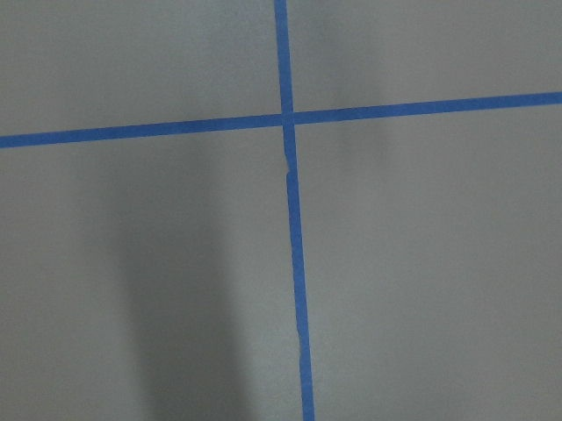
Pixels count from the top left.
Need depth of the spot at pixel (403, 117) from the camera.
about 34.3 centimeters

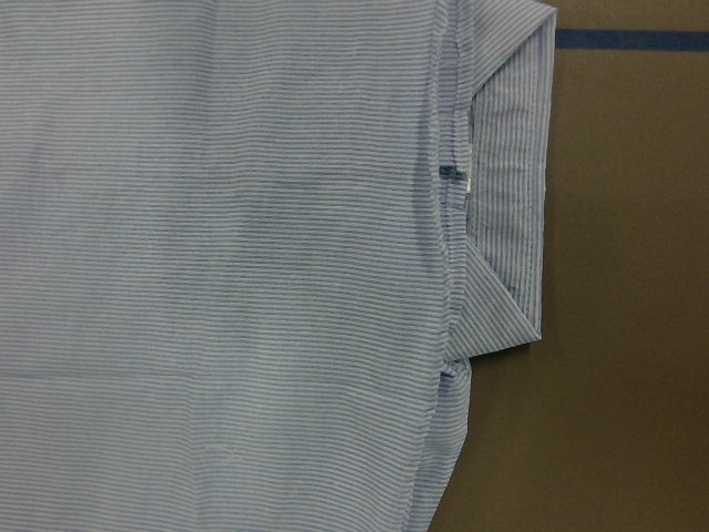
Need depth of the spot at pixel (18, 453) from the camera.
about 27.5 centimeters

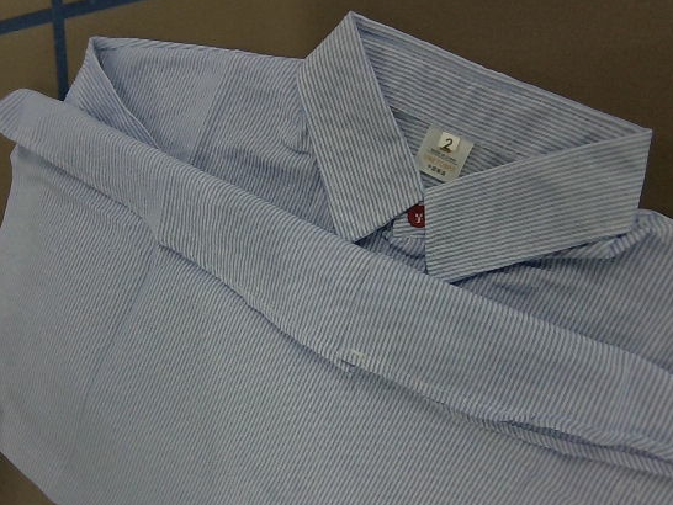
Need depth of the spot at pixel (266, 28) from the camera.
about 33.2 centimeters

